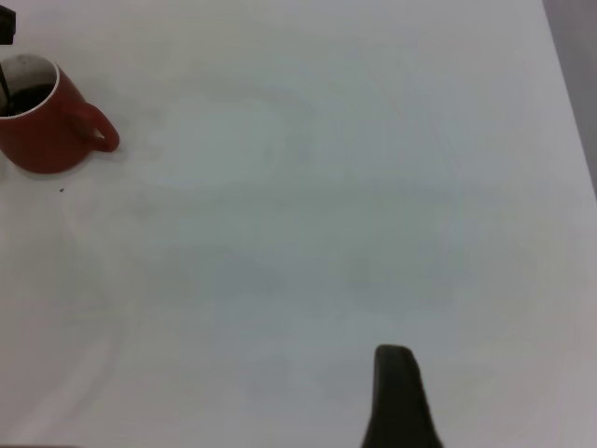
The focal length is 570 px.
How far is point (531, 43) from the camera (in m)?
0.652
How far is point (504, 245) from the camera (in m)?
0.525
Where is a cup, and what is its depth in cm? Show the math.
Location: (41, 140)
Opposite edges: (59, 68), (59, 172)
Apparent size = 172 - 68 = 104 px
True size ≈ 10.4 cm
Depth = focal length * true size / apparent size = 570 * 10.4 / 104 = 57.0 cm
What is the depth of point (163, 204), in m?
0.557
